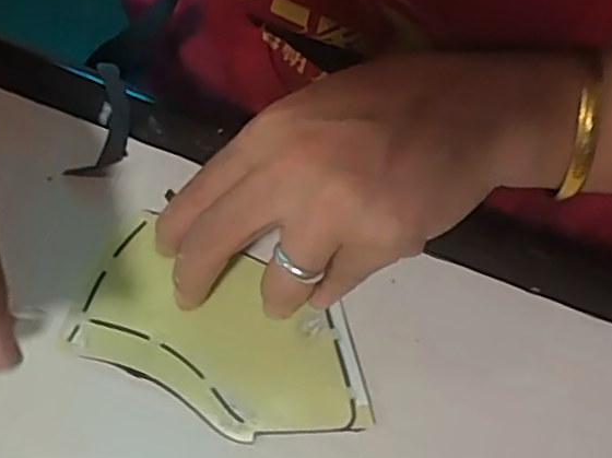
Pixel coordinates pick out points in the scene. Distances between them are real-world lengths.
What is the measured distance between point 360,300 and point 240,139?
9.0 centimetres

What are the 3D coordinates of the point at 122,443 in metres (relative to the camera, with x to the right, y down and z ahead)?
(-0.077, 0.090, 0.292)

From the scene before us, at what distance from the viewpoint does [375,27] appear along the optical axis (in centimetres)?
25.3

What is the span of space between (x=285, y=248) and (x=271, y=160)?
33mm

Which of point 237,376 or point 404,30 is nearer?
point 404,30

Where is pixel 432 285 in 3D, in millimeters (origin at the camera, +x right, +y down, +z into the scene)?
(55, 25, 305)

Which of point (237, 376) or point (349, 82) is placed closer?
point (349, 82)

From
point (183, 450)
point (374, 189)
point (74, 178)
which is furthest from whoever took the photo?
point (74, 178)

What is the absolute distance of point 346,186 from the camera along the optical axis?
0.778 feet

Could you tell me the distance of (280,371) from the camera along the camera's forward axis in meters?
0.30

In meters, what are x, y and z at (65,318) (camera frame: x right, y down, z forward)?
(-0.105, 0.039, 0.303)

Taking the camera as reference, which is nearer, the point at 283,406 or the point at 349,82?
the point at 349,82

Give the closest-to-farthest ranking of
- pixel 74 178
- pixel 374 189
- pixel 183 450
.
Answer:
pixel 374 189 → pixel 183 450 → pixel 74 178

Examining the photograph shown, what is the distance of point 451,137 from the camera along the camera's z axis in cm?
24.7

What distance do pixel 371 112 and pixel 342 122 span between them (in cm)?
1.1

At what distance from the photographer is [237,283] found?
306 millimetres

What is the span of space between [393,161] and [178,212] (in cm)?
9.5

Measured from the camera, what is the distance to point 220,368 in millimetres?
298

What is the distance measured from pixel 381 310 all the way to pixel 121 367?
0.12 m

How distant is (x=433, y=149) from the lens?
0.25 m

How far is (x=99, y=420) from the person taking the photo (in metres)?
0.29

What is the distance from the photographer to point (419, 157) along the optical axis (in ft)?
0.80

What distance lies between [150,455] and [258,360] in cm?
6.0
